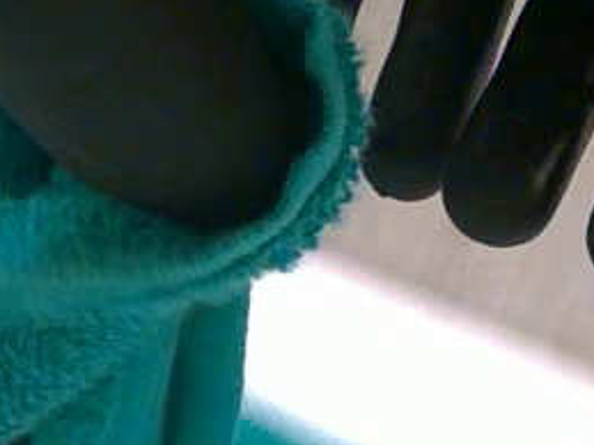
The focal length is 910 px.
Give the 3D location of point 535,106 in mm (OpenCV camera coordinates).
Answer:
(33, -16, 122)

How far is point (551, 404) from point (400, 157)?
44.5 centimetres

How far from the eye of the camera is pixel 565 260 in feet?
2.023

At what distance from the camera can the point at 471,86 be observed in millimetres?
137

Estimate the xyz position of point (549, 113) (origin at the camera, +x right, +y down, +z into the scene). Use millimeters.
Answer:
(34, -15, 122)

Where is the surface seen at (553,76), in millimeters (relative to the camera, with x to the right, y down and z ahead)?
(35, -20, 123)

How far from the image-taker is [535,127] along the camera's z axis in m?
0.122

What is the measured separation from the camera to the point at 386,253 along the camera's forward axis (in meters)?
0.664

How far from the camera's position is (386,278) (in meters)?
0.665

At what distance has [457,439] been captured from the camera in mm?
465

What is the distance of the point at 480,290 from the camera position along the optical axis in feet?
2.105

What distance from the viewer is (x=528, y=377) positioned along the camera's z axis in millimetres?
580

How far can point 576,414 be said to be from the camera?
543 millimetres

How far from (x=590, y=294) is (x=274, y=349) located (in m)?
0.243
